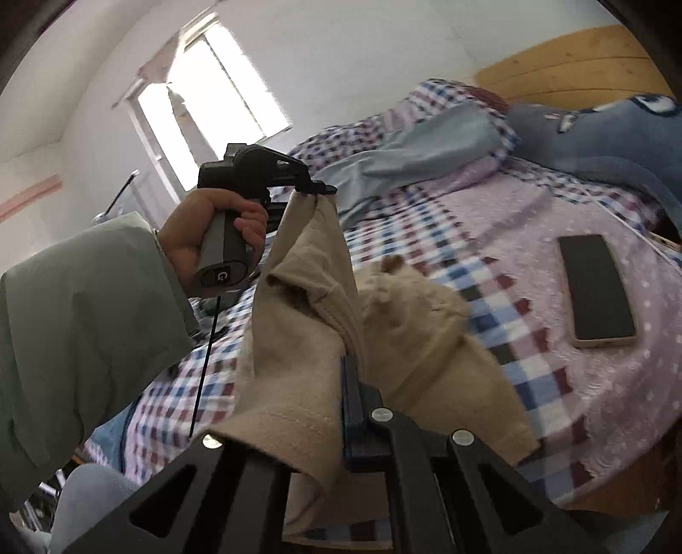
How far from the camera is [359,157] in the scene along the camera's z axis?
842 millimetres

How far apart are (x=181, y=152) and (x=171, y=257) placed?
6.029ft

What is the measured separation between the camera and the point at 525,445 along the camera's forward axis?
12.2 centimetres

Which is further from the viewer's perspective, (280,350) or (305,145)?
(305,145)

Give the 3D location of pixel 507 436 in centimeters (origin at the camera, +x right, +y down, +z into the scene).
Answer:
(11.9, 9.8, 13.5)

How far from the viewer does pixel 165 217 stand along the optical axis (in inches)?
63.12

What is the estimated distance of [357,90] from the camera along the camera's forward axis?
3.597 ft

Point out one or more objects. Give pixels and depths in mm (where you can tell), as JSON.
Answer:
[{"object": "tan garment", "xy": [299, 341], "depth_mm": 141}, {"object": "window", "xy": [213, 107]}, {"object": "phone", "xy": [597, 290]}]

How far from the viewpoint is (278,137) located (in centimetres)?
129.3

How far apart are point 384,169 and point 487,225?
1.578 ft

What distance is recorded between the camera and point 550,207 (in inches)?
13.77

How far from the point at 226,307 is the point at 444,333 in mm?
630

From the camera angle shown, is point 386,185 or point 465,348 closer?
point 465,348

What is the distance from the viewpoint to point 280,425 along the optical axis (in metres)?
0.07

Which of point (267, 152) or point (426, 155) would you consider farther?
point (426, 155)

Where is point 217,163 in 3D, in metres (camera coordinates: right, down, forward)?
(-0.122, -0.136, 0.223)

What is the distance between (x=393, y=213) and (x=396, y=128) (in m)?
0.45

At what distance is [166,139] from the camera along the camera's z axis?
133.6 cm
